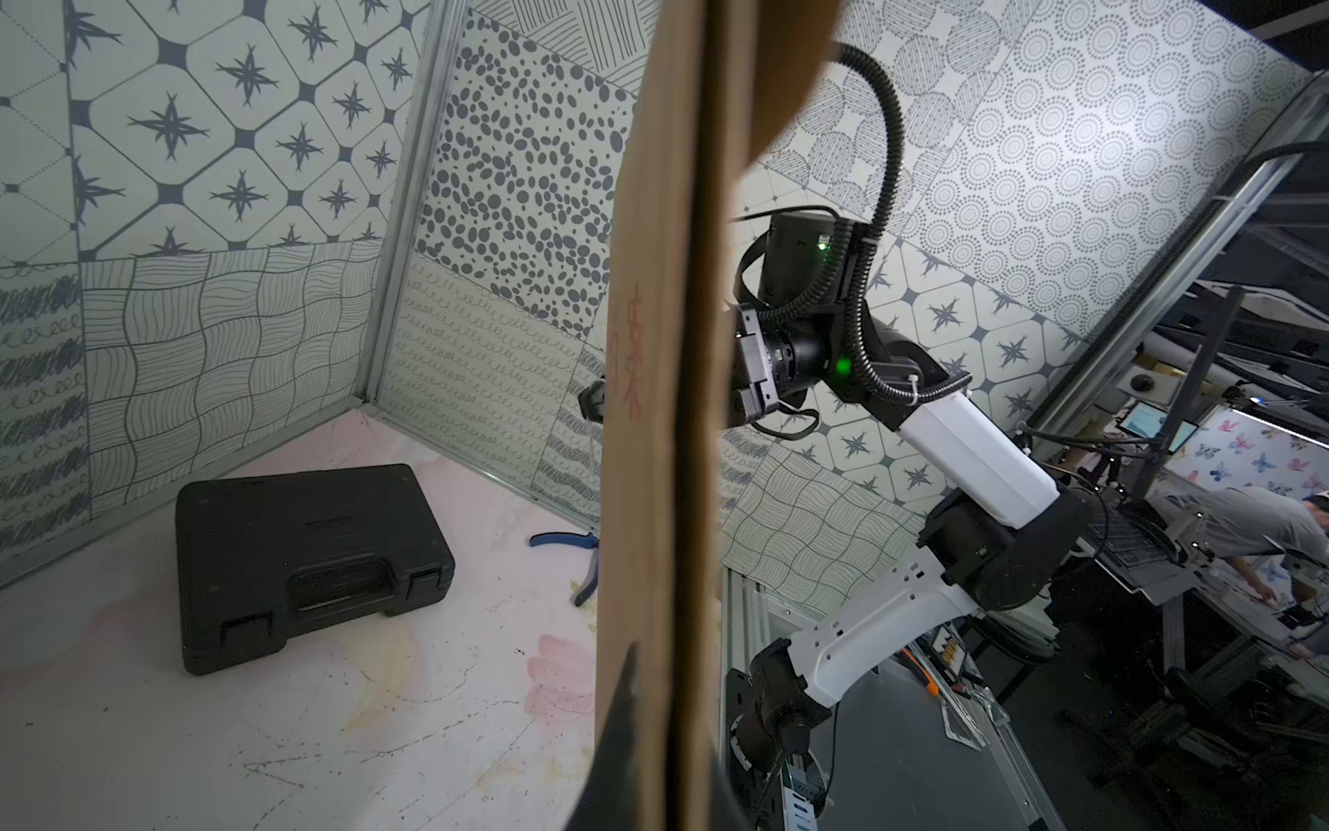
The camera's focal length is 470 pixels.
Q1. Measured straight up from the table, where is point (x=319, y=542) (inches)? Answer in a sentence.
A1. Measured up from the table, point (x=319, y=542) is at 2.6 inches.

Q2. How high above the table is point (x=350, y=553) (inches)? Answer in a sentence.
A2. Measured up from the table, point (x=350, y=553) is at 2.6 inches.

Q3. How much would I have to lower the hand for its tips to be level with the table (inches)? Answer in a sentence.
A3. To bring its tips level with the table, the hand must descend 17.4 inches.

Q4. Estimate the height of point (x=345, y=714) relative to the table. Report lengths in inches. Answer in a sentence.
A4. Point (x=345, y=714) is 0.0 inches above the table.

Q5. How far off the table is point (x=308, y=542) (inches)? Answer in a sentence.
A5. Relative to the table, the height of point (x=308, y=542) is 2.6 inches.

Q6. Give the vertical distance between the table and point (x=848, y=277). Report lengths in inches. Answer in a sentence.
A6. Point (x=848, y=277) is 20.4 inches above the table.

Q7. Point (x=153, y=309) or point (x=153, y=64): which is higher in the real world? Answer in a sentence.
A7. Of point (x=153, y=309) and point (x=153, y=64), point (x=153, y=64) is higher.

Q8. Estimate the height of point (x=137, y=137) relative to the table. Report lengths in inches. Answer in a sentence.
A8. Relative to the table, the height of point (x=137, y=137) is 14.4 inches.

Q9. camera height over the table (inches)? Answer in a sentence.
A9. The camera is 20.4 inches above the table.

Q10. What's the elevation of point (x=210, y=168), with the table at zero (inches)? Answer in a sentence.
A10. Measured up from the table, point (x=210, y=168) is at 13.6 inches.

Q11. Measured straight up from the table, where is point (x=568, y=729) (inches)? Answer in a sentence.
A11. Measured up from the table, point (x=568, y=729) is at 0.0 inches.

